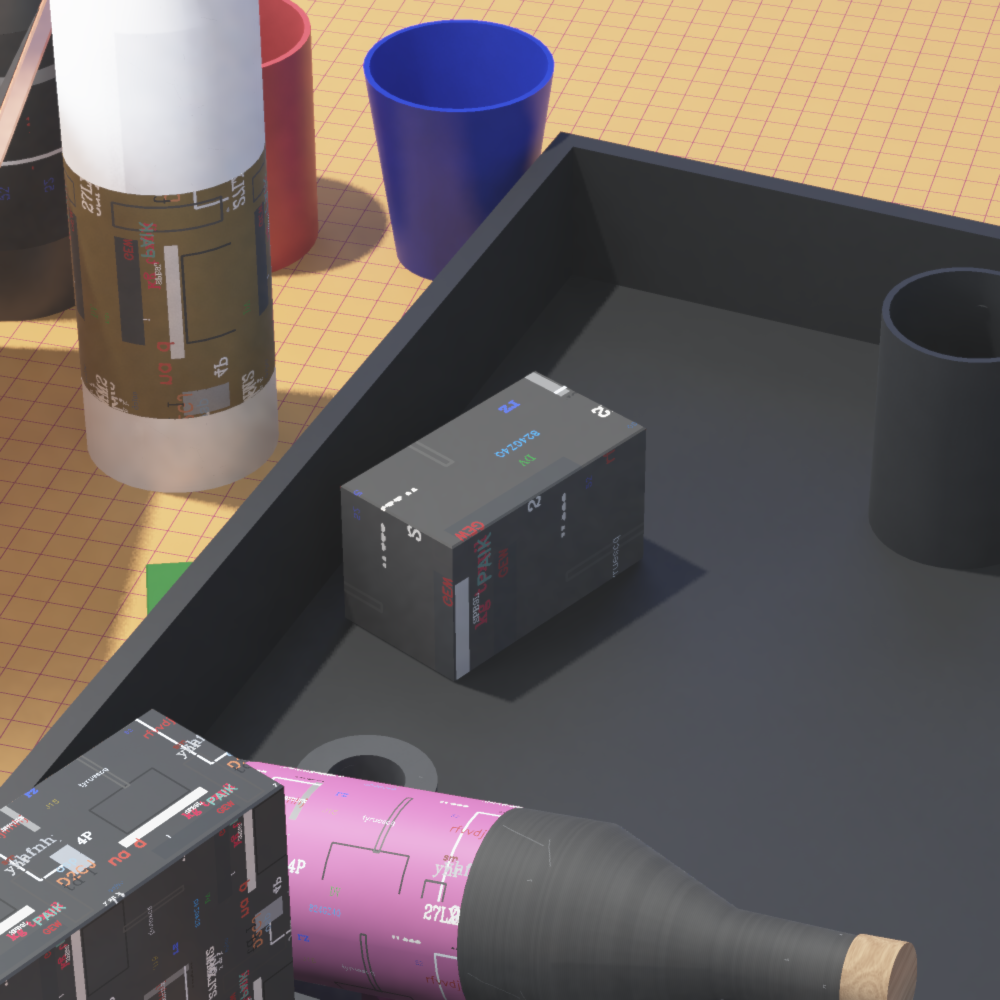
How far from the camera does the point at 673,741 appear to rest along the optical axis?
149.4 cm

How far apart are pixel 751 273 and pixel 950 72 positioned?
275 millimetres

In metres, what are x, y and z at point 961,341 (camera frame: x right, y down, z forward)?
(0.203, -0.070, 1.607)

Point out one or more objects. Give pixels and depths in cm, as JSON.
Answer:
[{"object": "cup", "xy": [453, 147], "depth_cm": 172.9}, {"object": "box", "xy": [493, 524], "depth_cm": 150.1}]

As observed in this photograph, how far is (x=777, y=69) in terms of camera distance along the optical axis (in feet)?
6.43

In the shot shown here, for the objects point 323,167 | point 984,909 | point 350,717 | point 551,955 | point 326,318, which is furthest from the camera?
point 323,167

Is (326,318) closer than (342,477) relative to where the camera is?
No

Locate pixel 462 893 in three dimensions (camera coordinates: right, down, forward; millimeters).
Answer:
(-13, 138, 1278)

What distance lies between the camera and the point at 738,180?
171.9cm

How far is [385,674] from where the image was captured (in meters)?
1.53

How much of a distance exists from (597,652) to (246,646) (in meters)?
0.15

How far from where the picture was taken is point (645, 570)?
1590mm

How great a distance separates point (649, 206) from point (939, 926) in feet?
1.54

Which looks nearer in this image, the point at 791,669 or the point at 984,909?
the point at 984,909

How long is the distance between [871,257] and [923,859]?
0.38 metres

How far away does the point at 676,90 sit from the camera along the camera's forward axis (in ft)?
6.37

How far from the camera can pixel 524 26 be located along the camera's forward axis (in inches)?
78.81

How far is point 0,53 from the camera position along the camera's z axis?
5.500 feet
